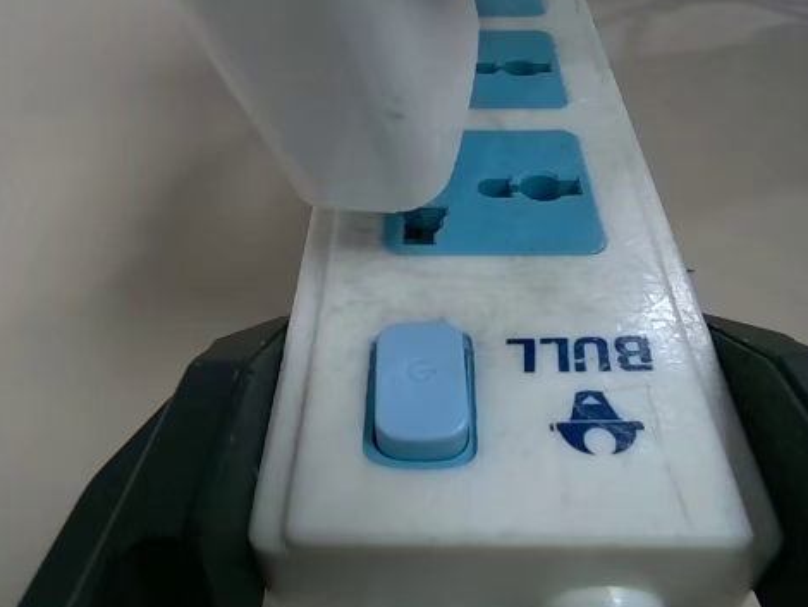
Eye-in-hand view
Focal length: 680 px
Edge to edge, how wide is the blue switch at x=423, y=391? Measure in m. Approximately 0.012 m.
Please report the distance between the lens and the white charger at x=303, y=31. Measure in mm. I'd estimate 62 mm.
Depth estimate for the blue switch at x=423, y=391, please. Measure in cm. Depth: 7.8 cm.
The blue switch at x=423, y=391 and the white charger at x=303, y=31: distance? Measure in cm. Close to 4.0 cm.
